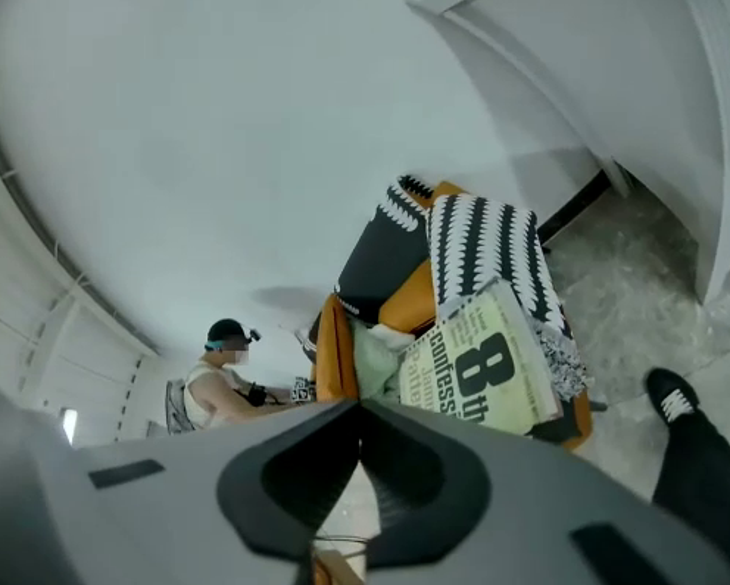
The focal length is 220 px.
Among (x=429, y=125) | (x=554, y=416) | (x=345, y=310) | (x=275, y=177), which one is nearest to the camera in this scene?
(x=554, y=416)

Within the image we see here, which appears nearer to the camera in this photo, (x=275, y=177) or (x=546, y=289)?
(x=546, y=289)

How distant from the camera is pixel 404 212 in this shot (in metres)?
0.583

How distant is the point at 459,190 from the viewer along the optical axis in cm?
55.7

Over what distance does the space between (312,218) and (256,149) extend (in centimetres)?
27.4

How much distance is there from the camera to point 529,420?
15.6cm

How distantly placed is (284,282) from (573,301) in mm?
1157

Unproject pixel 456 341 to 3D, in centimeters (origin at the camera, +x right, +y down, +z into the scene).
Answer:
(12.3, 6.5, 28.0)

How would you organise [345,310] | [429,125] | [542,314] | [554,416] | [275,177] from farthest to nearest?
1. [345,310]
2. [275,177]
3. [429,125]
4. [542,314]
5. [554,416]

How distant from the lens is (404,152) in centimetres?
51.4

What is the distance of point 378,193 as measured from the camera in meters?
0.620

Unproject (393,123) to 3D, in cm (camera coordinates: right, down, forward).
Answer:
(6.8, -40.6, 45.4)

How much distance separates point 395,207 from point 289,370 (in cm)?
229.5

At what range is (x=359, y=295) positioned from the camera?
3.007ft

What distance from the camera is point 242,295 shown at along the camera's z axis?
45.66 inches

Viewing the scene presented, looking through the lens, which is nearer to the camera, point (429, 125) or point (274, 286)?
point (429, 125)

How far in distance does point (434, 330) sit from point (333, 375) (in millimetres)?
487

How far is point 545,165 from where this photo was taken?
479 millimetres

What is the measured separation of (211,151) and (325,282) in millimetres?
674

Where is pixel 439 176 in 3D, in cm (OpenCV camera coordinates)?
(20.6, -32.4, 55.9)

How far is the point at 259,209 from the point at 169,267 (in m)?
0.784

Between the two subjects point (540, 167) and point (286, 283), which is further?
point (286, 283)

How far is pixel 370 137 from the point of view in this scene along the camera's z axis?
489 millimetres
